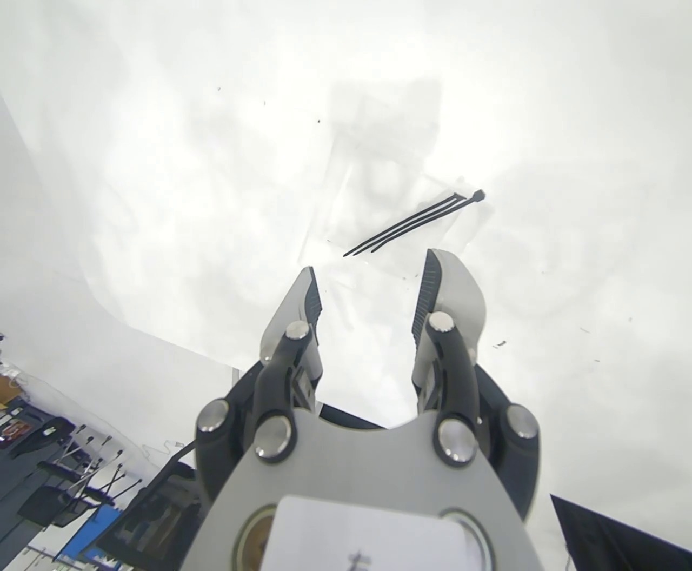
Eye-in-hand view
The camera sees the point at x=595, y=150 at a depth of 139 mm.
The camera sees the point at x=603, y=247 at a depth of 163 mm.
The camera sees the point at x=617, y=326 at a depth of 188 mm.
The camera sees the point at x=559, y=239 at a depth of 166 mm.
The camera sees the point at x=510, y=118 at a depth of 140 mm.
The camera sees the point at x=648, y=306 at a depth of 176 mm.
